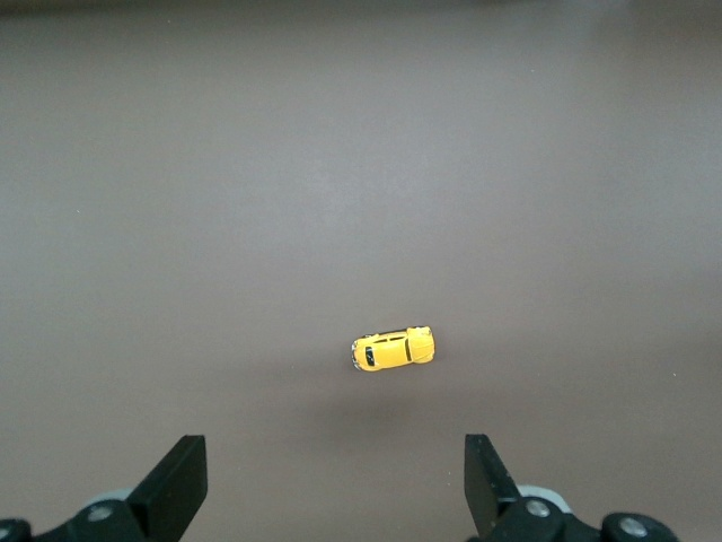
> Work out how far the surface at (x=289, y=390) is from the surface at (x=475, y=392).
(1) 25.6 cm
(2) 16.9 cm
(1)
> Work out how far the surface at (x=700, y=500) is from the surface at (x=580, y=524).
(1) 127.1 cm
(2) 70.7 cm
(2)
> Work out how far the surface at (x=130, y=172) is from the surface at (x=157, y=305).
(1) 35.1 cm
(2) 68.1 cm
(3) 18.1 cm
(3)
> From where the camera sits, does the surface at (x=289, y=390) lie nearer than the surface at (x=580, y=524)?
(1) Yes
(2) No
(2)
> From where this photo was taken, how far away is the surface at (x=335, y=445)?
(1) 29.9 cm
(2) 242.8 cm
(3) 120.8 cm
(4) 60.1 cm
(4)
